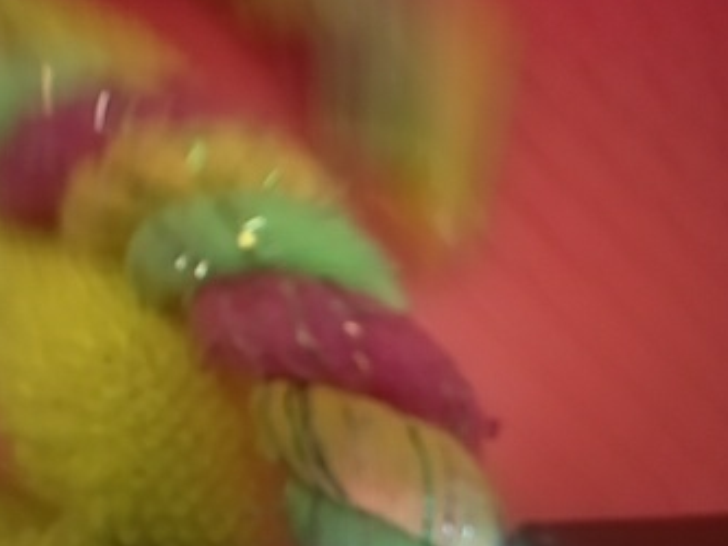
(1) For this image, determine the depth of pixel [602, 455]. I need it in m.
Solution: 0.114 m.
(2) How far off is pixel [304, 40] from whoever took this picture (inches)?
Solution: 4.8 in.
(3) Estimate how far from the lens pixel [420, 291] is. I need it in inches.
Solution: 4.5 in.
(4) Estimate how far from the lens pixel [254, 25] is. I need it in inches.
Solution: 4.8 in.
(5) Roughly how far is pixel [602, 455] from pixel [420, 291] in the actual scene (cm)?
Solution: 4.1 cm.
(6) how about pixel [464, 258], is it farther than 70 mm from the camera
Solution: Yes.
